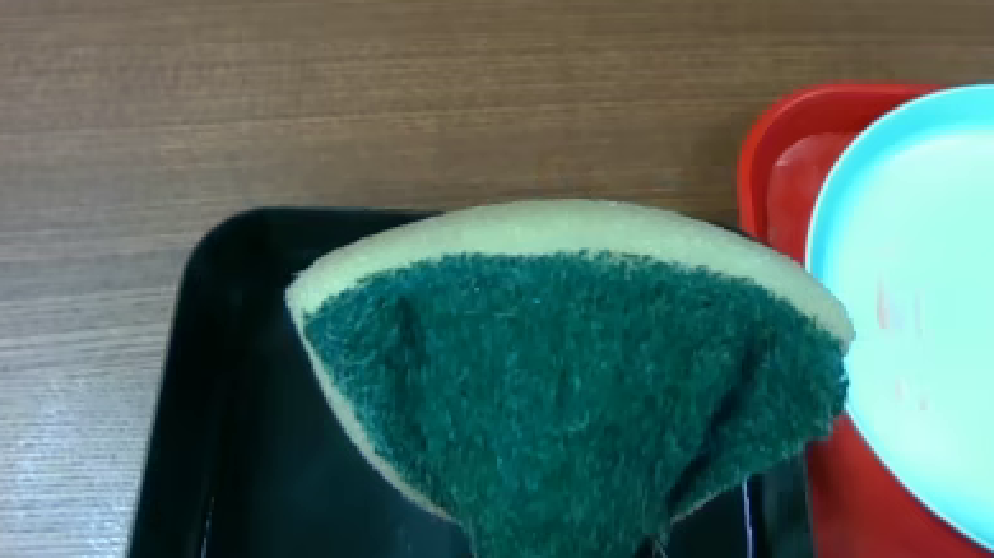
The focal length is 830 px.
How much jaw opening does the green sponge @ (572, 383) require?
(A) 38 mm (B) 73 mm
(A) 38 mm
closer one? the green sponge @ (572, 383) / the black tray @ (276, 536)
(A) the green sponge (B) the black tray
(A) the green sponge
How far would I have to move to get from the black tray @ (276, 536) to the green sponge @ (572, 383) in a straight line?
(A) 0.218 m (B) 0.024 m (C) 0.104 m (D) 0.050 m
(A) 0.218 m
